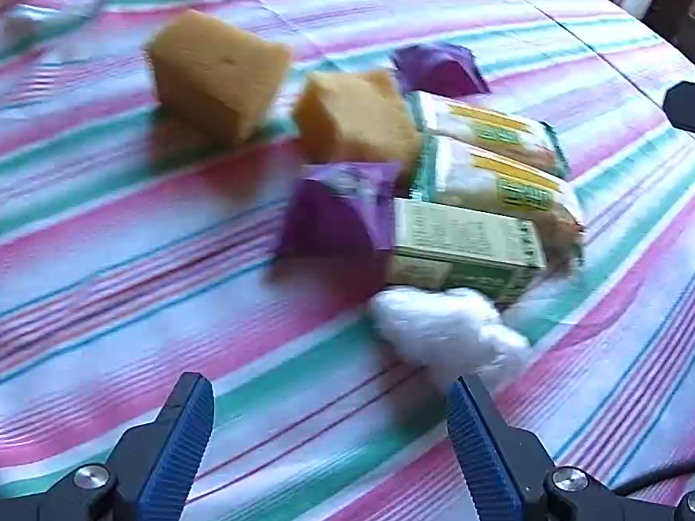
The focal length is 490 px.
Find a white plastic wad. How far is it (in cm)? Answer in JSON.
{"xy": [451, 329], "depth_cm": 17.9}
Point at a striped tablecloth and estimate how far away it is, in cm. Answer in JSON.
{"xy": [17, 254], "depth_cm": 20.2}
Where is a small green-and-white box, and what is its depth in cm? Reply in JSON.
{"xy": [462, 247], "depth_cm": 20.9}
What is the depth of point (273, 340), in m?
0.202
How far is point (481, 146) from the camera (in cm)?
27.8
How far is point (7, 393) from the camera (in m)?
0.162
